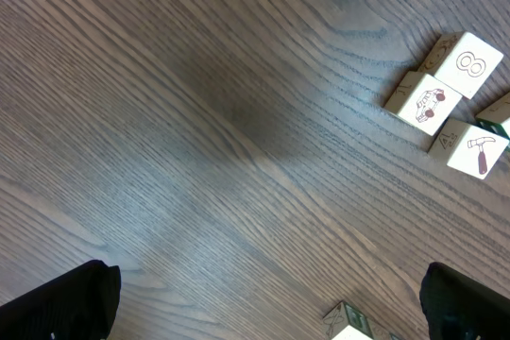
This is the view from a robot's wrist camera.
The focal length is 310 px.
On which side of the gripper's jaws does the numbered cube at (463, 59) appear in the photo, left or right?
right
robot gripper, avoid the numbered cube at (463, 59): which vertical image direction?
down
